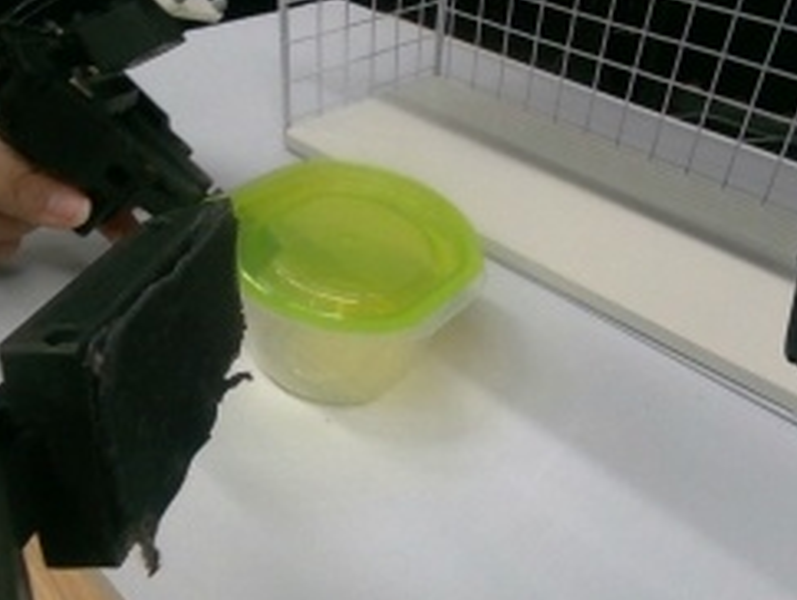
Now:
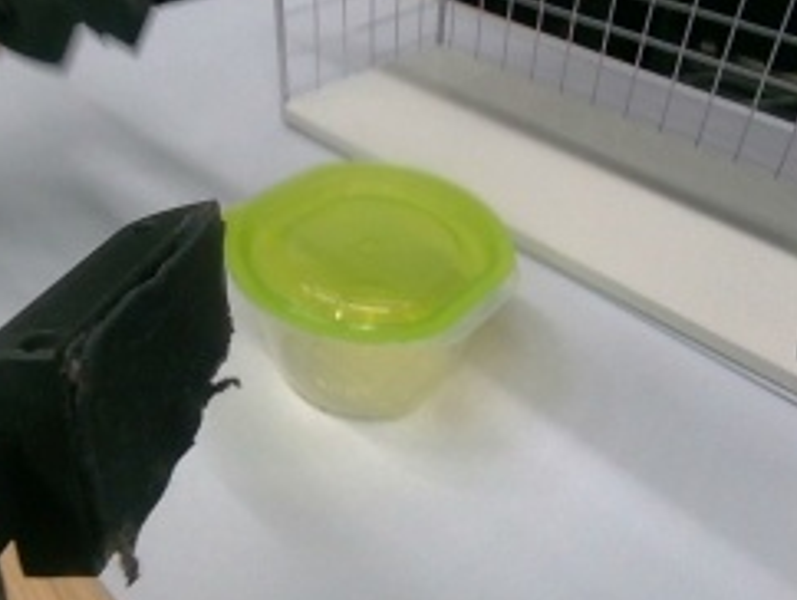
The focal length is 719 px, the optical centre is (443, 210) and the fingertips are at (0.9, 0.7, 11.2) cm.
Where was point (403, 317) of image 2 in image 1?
[373, 309]
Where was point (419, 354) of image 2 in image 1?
[388, 345]
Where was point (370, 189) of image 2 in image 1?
[347, 187]
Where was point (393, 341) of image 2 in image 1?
[363, 331]
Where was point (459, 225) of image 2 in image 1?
[432, 227]
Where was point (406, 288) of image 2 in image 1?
[378, 282]
